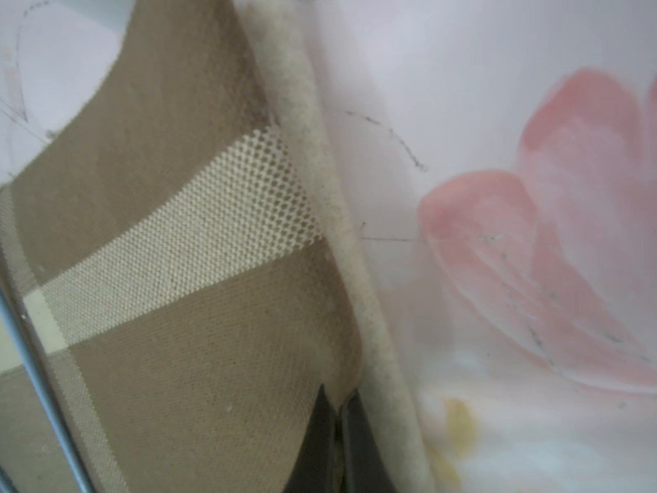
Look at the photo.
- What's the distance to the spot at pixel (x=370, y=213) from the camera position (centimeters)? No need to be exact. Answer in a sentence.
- The spot at pixel (x=370, y=213) has a depth from the camera of 11 cm.
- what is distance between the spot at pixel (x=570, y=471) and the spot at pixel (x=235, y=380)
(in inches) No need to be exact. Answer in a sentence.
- The spot at pixel (x=235, y=380) lies at a distance from the spot at pixel (x=570, y=471) of about 5 in.
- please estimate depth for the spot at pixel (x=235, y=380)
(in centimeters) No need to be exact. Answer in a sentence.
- The spot at pixel (x=235, y=380) lies at roughly 10 cm from the camera.
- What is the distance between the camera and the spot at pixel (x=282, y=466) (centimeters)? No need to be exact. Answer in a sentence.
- The range from the camera to the spot at pixel (x=282, y=466) is 11 cm.
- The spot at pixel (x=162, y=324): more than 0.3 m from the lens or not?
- no
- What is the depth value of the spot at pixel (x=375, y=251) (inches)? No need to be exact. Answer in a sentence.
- Looking through the camera, the spot at pixel (x=375, y=251) is about 4 in away.
